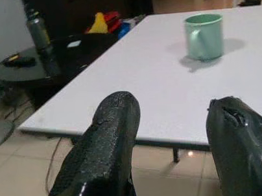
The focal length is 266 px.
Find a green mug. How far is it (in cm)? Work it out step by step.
Position in the image: (204, 37)
Edges: (186, 38), (222, 36)
Apparent span = sqrt((222 - 186)^2 + (38 - 36)^2) = 36 px
True span ≈ 7.1 cm
Depth = focal length * true span / apparent span = 266 * 7.1 / 36 = 52.5 cm
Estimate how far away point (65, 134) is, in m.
0.396
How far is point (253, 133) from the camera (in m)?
0.069
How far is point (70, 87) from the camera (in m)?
0.536
